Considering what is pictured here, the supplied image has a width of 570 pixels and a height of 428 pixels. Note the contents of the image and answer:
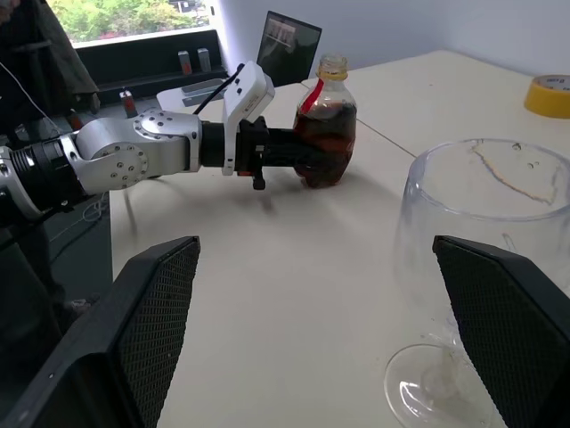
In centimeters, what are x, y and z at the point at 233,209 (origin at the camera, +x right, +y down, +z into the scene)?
(-5.7, -0.7, 42.7)

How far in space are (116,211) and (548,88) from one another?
666mm

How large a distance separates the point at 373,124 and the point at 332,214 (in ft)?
0.788

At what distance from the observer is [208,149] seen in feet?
1.265

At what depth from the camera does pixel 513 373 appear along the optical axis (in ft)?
0.228

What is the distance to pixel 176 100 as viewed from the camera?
3.368ft

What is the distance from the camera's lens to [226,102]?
377mm

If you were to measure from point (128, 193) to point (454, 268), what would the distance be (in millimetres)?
458

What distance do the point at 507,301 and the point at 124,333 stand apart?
7.3 centimetres

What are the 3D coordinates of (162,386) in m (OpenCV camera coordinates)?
(-0.025, 0.036, 0.073)

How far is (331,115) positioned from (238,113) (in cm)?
10.4

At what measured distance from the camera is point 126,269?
7.4cm

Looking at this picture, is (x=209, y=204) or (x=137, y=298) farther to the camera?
(x=209, y=204)

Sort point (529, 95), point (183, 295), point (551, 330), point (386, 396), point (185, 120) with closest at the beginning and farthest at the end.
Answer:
point (551, 330), point (183, 295), point (386, 396), point (185, 120), point (529, 95)

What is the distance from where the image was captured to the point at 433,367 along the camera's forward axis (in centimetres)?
25.2

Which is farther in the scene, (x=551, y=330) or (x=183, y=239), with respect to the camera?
(x=183, y=239)

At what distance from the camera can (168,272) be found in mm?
80

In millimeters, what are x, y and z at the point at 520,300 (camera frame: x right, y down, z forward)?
(46, 16, 67)

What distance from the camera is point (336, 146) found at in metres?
0.414

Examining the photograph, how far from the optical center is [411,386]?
25.1 cm

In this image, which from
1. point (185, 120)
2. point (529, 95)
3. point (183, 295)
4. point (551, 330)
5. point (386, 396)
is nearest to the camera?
point (551, 330)

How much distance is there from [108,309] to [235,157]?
0.340m
